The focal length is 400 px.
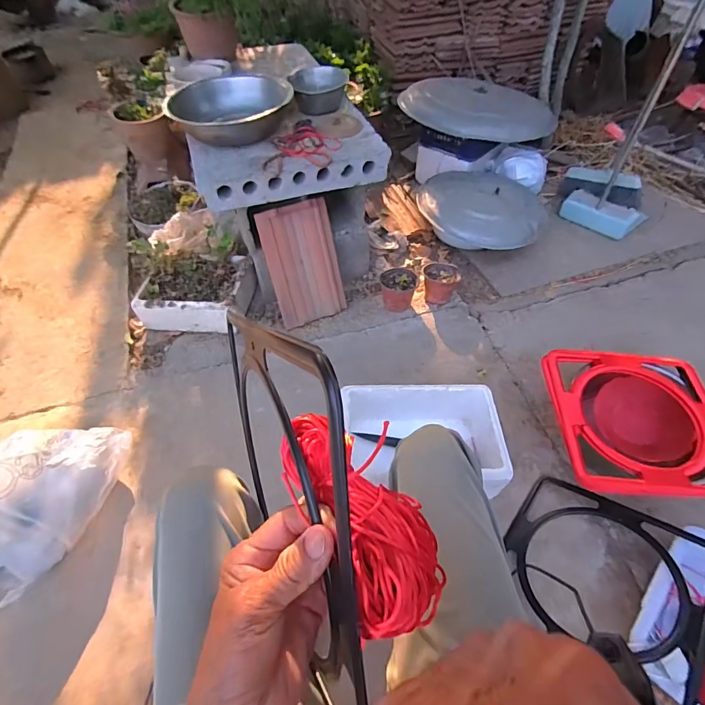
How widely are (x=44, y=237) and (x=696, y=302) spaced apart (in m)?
2.246

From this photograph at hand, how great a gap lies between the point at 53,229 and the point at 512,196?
5.585ft

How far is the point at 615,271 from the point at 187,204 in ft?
5.248

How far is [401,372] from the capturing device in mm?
1117

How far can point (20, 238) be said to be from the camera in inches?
59.16

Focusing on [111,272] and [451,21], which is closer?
[111,272]

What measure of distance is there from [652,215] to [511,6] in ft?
4.358

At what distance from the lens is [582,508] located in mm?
865

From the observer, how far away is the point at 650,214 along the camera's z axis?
5.632 ft

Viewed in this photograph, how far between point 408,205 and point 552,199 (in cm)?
60.9

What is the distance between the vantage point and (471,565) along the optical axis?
42.2 cm

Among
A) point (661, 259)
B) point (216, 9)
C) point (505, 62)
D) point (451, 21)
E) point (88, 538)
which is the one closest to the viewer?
point (88, 538)

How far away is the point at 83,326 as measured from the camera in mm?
1236

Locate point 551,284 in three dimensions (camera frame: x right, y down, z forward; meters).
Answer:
(0.677, -0.233, 1.378)

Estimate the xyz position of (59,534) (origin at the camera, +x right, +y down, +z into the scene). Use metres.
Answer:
(-0.577, 0.359, 0.796)

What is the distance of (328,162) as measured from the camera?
3.320ft

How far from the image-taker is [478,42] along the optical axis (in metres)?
2.099

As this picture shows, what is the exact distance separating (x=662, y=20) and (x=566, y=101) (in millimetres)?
511

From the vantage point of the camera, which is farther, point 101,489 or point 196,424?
point 196,424

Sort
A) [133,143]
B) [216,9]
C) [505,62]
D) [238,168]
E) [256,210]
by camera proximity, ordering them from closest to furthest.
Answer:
[238,168]
[256,210]
[216,9]
[133,143]
[505,62]

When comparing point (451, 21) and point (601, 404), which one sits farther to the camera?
point (451, 21)

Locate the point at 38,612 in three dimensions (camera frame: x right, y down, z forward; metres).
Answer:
(-0.582, 0.481, 0.750)

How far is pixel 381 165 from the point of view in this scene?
1.078 metres
